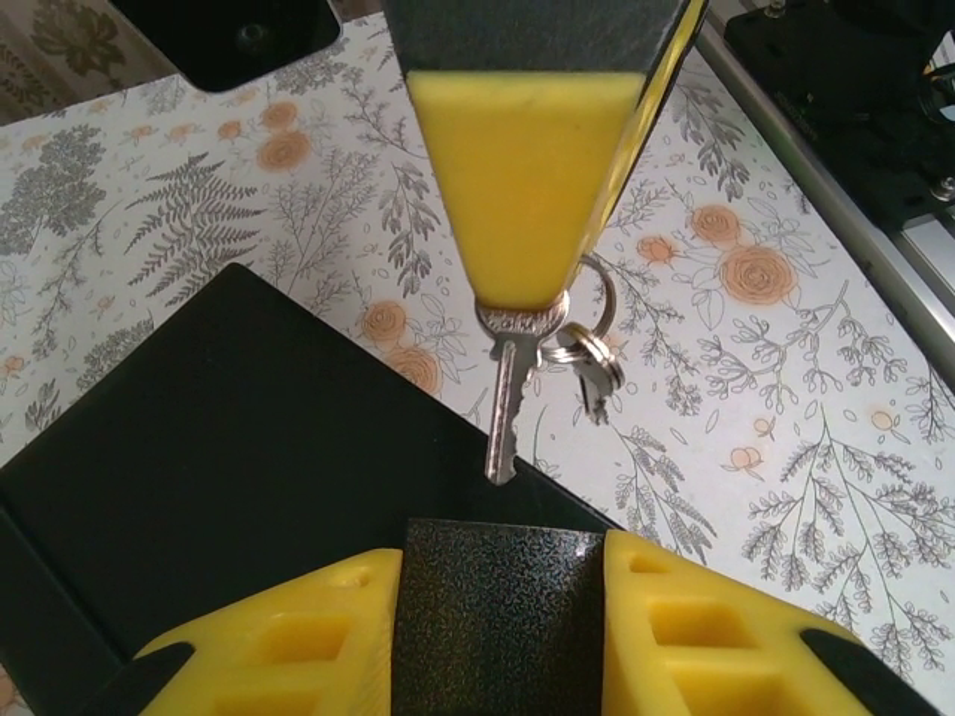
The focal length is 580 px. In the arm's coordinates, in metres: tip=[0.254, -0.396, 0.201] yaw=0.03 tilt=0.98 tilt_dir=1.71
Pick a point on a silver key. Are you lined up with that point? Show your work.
Silver key: pixel (506, 404)
Where the gripper would land if lowered vertically: (493, 571)
Error right in the picture ≈ 0.005 m
Error up in the picture ≈ 0.024 m
Picture right, in the arm's axes = (cos(yaw), sin(yaw)) = (cos(0.03), sin(0.03)) = (1.000, 0.030)
Picture up, in the arm's axes = (-sin(yaw), cos(yaw)) = (-0.030, 1.000)
Move = error right × picture right + error up × picture up = 0.005 × (1.000, 0.030) + 0.024 × (-0.030, 1.000) = (0.004, 0.024) m
Goal = tip + move = (0.254, -0.396) + (0.004, 0.024) = (0.258, -0.372) m
Length of the move = √(0.004² + 0.024²) = 0.024 m
Lined up (within 0.02 m)? 0.024 ≥ 0.02, so no
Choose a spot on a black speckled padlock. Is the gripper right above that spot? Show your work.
Black speckled padlock: pixel (500, 634)
Where the gripper would land if lowered vertically: (493, 571)
Error right in the picture ≈ 0.002 m
Error up in the picture ≈ -0.010 m
Picture right, in the arm's axes = (cos(yaw), sin(yaw)) = (cos(0.03), sin(0.03)) = (1.000, 0.030)
Picture up, in the arm's axes = (-sin(yaw), cos(yaw)) = (-0.030, 1.000)
Move = error right × picture right + error up × picture up = 0.002 × (1.000, 0.030) + (-0.010) × (-0.030, 1.000) = (0.002, -0.010) m
Goal = tip + move = (0.254, -0.396) + (0.002, -0.010) = (0.256, -0.406) m
Length of the move = √(0.002² + (-0.010)²) = 0.010 m
Lined up (within 0.02 m)? 0.010 < 0.02, so yes
